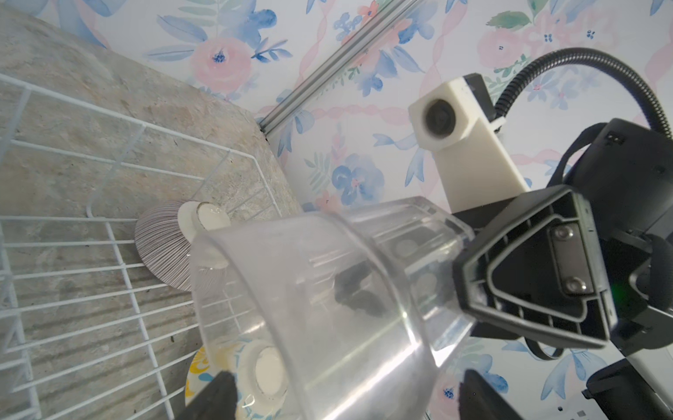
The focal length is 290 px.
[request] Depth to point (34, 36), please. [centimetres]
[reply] 39.2 cm
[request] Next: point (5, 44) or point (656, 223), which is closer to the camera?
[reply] point (656, 223)
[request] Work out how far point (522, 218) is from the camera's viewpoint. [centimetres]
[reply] 11.4 cm
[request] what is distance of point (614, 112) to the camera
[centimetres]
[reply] 57.7 cm
